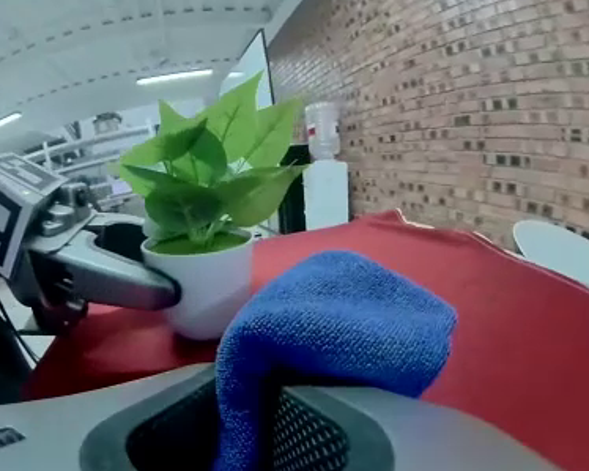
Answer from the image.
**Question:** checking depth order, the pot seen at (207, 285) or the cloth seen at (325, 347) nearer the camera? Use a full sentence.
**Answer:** Between the pot seen at (207, 285) and the cloth seen at (325, 347), the lens is nearest to the cloth.

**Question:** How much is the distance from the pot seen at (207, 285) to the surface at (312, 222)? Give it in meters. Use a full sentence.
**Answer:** The estimated distance from the surface at (312, 222) to the pot seen at (207, 285) is 2.08 meters.

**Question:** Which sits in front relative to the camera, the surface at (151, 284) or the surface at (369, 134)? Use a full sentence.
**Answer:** Looking at the surface at (151, 284) and the surface at (369, 134), what sits nearer the lens is the surface at (151, 284).

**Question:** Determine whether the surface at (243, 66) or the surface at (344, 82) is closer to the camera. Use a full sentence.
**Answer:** Depth-wise, of the surface at (243, 66) and the surface at (344, 82), the nearer is the surface at (243, 66).

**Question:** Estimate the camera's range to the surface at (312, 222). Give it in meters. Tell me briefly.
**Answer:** The surface at (312, 222) sits 2.23 meters from the camera.

